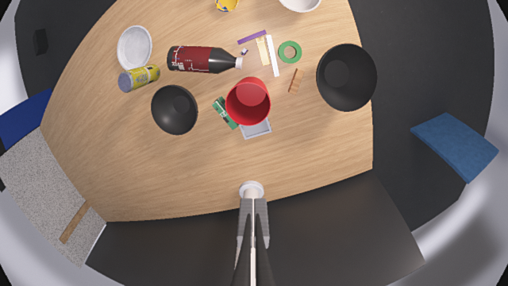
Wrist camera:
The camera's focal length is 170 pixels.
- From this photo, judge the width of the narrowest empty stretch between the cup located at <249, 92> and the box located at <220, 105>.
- 2.7 cm
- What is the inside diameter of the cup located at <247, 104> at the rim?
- 8.9 cm
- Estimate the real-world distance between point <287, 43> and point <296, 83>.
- 10.4 cm
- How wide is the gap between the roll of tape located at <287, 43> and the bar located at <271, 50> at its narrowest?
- 0.9 cm
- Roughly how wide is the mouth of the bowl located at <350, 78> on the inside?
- 16.2 cm
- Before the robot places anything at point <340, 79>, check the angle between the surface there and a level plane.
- 0 degrees
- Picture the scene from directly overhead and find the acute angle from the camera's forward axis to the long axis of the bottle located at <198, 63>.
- 85 degrees
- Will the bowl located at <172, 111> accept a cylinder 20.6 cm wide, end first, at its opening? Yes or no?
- No
